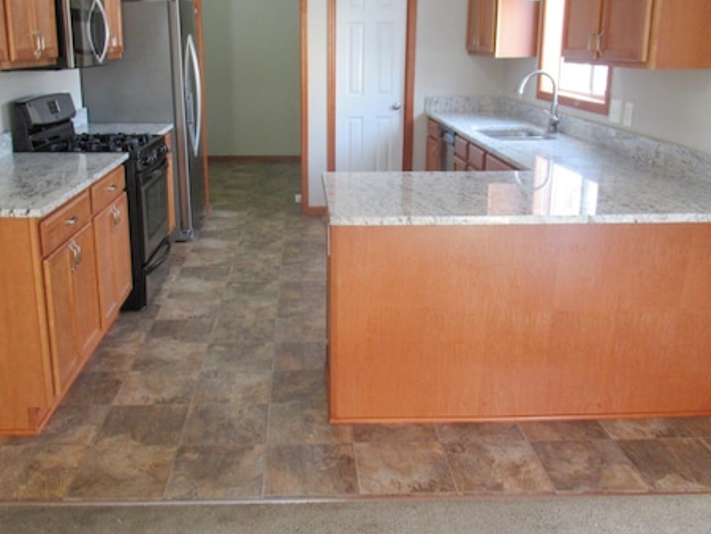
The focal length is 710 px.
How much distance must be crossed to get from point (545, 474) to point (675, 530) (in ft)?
1.41

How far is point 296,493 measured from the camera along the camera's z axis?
8.12ft

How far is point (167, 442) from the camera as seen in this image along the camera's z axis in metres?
2.77

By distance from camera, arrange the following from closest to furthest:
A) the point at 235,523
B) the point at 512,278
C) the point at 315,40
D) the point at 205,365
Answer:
the point at 235,523
the point at 512,278
the point at 205,365
the point at 315,40

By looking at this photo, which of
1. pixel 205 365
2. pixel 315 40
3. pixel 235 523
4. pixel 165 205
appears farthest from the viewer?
pixel 315 40

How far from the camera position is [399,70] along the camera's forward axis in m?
6.07

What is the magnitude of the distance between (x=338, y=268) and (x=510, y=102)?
365cm

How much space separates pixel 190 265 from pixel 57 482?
2524 mm

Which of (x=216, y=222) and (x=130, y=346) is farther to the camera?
(x=216, y=222)

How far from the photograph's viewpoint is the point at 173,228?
17.2 ft

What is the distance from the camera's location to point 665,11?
2816mm

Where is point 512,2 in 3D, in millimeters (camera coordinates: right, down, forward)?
(1126, -1904, 5109)

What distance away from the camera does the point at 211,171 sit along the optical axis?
26.9 feet

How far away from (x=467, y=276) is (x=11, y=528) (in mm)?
1782

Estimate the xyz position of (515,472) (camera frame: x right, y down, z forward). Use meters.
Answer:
(0.57, 0.73, 2.62)

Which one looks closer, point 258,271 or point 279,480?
point 279,480

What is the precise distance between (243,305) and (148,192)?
878 millimetres

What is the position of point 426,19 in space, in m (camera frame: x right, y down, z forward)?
(0.60, -2.07, 5.92)

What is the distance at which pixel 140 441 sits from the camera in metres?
2.77

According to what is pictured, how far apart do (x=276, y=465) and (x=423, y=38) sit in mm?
4341

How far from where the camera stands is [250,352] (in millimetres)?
3572

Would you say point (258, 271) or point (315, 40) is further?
point (315, 40)

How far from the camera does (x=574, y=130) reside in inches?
178
